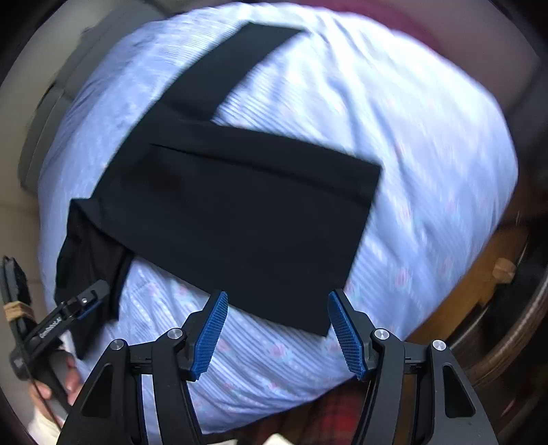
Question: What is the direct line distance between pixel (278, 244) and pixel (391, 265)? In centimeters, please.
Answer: Close to 10.9 cm.

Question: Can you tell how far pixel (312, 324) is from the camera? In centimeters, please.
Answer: Depth: 19.1 cm.

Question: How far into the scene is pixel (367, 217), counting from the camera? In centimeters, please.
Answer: Depth: 18.2 cm.

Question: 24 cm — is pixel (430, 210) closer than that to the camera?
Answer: Yes

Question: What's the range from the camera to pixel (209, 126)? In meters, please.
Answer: The depth is 0.250 m.

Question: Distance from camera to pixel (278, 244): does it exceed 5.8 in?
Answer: Yes

